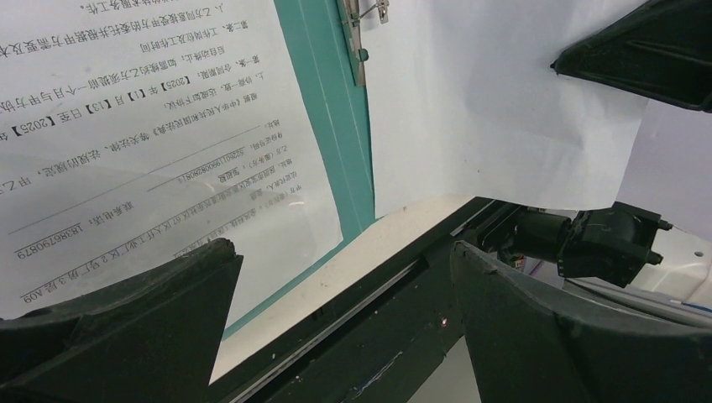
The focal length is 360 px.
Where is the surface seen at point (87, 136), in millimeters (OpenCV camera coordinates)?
(-113, -29, 152)

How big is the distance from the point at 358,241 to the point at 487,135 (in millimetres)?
133

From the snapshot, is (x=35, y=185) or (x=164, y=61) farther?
(x=164, y=61)

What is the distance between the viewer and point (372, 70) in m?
0.258

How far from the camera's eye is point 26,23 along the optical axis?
13.3 centimetres

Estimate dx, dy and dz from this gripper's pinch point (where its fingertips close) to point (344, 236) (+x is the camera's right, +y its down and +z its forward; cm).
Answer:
(-0.2, 0.6, 12.1)

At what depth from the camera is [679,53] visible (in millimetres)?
199

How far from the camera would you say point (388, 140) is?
0.284m

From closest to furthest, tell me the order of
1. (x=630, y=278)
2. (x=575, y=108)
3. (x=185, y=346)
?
1. (x=185, y=346)
2. (x=575, y=108)
3. (x=630, y=278)

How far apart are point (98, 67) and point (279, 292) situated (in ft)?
0.510

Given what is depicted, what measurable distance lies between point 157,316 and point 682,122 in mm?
751

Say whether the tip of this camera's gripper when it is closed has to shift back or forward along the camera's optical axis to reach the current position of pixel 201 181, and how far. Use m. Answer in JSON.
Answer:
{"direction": "forward", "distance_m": 0.040}

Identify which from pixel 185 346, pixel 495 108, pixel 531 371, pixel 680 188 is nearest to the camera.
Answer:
pixel 531 371

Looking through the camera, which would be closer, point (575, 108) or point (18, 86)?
point (18, 86)

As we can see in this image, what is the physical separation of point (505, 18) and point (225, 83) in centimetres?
18.3

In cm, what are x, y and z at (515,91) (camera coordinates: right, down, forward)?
(11.5, -8.2, 25.7)

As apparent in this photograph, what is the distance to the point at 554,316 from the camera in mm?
73

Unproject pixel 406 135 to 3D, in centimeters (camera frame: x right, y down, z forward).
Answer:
(4.3, -5.7, 29.4)

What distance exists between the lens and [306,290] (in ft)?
0.839

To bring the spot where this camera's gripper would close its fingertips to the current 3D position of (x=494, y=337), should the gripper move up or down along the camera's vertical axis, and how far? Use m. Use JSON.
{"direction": "down", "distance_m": 0.020}

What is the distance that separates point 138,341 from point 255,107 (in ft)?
0.484

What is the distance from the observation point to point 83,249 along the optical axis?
158 millimetres

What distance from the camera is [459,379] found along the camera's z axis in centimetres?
46.4

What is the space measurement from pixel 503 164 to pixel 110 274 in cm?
27.5

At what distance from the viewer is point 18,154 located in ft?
0.453

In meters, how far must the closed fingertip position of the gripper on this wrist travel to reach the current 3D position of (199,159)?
0.093

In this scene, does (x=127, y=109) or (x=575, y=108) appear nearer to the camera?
(x=127, y=109)
